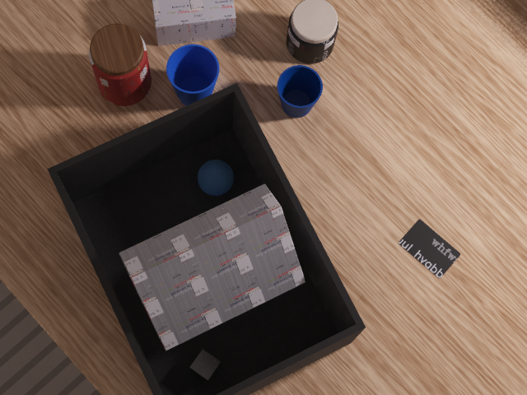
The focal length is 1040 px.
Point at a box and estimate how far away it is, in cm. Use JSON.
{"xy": [214, 266], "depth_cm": 138.8}
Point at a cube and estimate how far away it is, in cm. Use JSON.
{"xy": [205, 365], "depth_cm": 153.6}
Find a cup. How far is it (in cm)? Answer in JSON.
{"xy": [299, 90], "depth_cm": 169.1}
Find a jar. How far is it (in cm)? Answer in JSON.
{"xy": [120, 64], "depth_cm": 154.6}
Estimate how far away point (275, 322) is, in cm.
159.1
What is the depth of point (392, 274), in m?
1.62
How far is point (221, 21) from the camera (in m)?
1.65
